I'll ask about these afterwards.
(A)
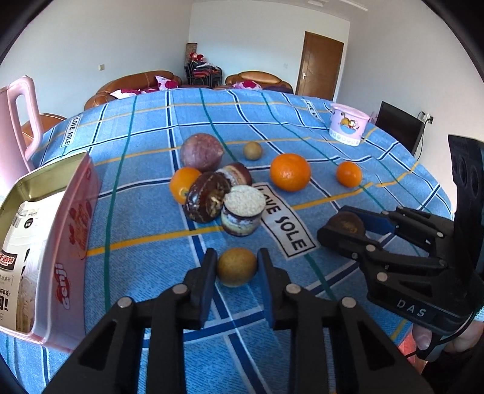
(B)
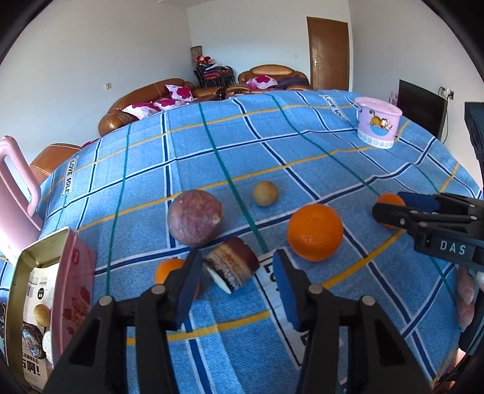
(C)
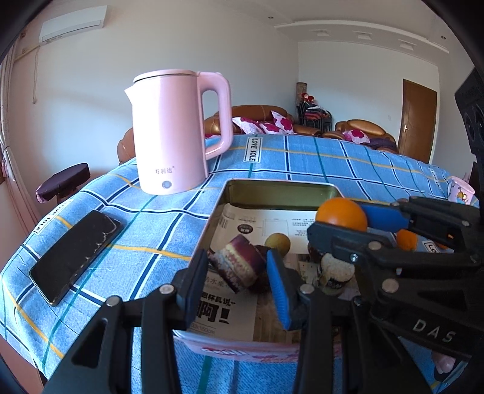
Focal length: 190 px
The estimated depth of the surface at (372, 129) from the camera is 271.0 cm.
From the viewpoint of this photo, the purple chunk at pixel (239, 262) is 11.4 cm away.
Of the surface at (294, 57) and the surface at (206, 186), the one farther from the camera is the surface at (294, 57).
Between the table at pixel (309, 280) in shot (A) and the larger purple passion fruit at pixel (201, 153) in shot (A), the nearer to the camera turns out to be the table.
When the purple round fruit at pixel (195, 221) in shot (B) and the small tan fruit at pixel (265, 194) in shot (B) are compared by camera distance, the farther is the small tan fruit.
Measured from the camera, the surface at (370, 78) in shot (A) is 208.2 cm away.
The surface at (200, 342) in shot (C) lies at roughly 8.0 cm from the camera.
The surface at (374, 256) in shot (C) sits 6.2 cm from the camera.
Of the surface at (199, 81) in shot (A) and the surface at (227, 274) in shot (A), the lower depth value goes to the surface at (227, 274) in shot (A).
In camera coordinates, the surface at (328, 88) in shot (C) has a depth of 326.8 cm.
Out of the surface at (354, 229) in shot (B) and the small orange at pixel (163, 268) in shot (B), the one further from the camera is the surface at (354, 229) in shot (B).
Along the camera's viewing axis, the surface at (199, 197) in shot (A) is 13.5 cm out.
